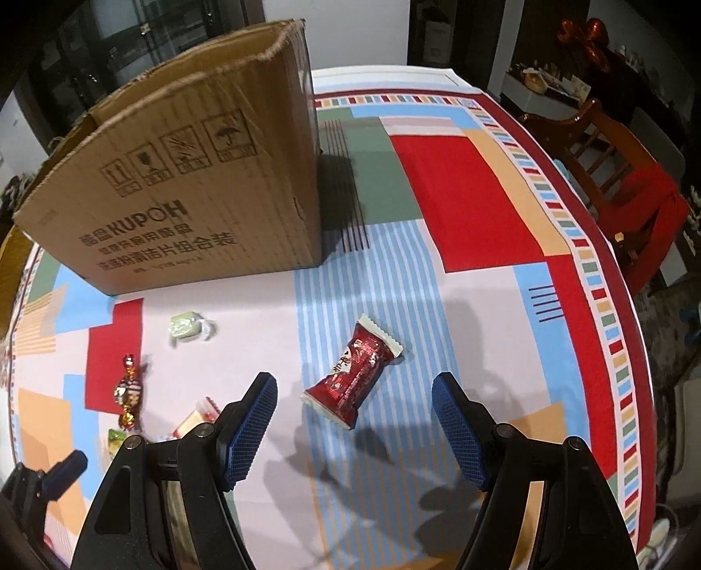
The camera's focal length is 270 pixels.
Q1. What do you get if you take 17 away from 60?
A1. 43

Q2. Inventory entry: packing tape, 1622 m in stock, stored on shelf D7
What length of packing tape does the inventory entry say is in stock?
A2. 1622 m

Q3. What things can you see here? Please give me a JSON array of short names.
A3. ["cardboard box", "wrapped snacks", "patterned tablecloth", "table", "wooden chair", "black gripper fingers"]

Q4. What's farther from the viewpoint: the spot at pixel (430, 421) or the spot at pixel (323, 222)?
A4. spot at pixel (323, 222)

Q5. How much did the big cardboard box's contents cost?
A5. The photo doesn't show any price, so I can't tell.

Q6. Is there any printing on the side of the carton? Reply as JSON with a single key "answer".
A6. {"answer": "yes"}

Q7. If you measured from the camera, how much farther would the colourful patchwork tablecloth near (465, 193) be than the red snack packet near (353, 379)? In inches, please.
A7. 3.1

